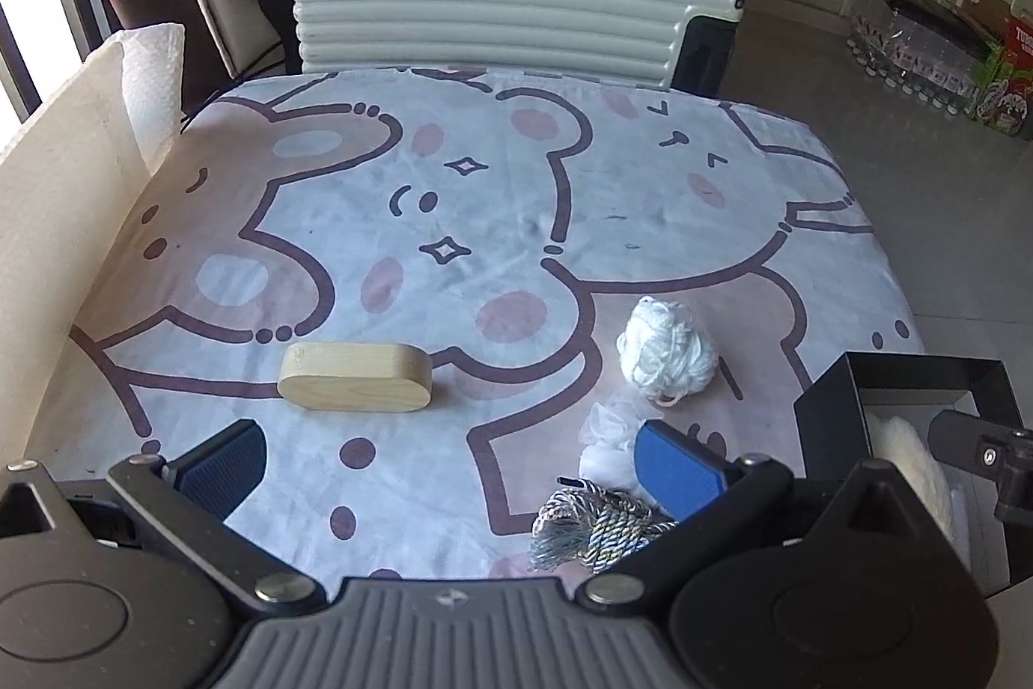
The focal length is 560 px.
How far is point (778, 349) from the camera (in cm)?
36.0
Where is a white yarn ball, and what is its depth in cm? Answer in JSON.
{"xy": [667, 359], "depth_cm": 31.1}
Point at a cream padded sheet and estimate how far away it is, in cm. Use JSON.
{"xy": [3, 258], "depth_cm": 29.4}
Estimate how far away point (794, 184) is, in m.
0.478
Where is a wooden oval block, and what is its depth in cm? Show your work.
Pixel: (356, 376)
Endpoints: (279, 374), (432, 380)
Apparent size = √((432 - 279)² + (380 - 374)²) = 153 px
Actual size ≈ 8.9 cm
Distance from the camera = focal length × actual size / apparent size = 560 × 8.9 / 153 = 32.6 cm
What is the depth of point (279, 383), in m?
0.316
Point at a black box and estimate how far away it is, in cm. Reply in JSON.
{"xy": [916, 393], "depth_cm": 31.2}
